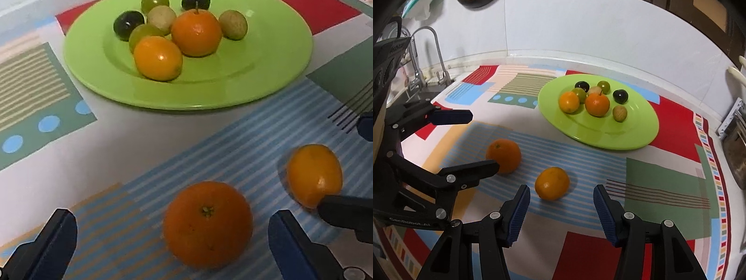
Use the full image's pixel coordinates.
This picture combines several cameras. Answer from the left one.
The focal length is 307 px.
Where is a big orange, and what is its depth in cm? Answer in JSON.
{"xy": [208, 225], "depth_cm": 12.1}
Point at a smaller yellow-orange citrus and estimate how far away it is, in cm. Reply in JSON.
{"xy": [314, 175], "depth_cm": 14.1}
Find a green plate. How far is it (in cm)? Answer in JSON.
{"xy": [276, 53], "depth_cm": 23.0}
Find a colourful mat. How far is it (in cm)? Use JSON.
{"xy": [2, 103], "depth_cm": 22.6}
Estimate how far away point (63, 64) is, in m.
0.256
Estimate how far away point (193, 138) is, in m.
0.192
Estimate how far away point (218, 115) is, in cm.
20.4
